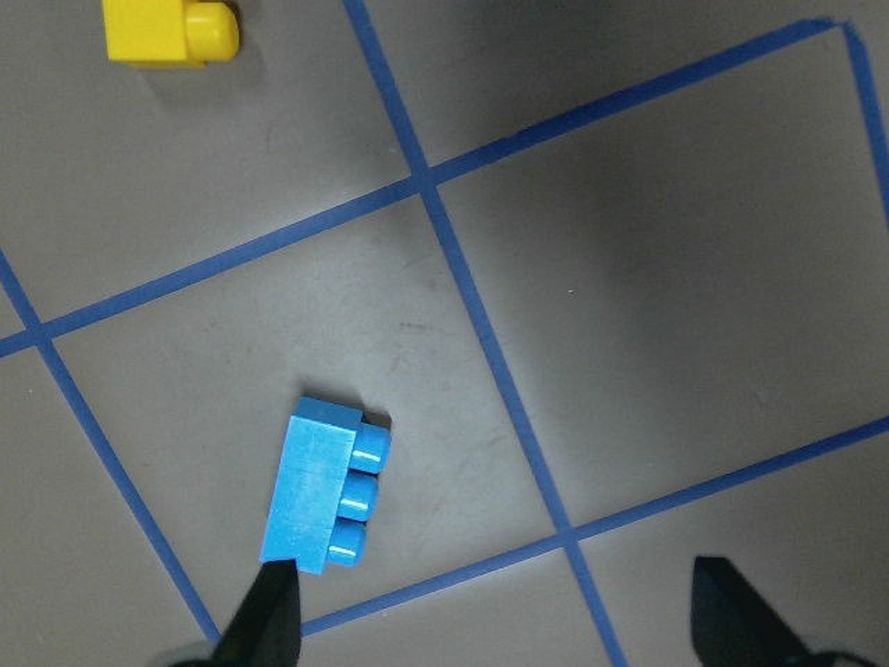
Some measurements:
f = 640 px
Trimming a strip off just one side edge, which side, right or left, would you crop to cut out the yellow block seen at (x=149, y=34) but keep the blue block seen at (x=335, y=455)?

Left

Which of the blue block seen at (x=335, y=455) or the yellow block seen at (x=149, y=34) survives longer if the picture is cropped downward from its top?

The blue block

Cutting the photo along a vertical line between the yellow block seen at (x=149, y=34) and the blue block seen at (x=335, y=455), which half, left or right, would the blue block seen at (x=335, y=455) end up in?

Right

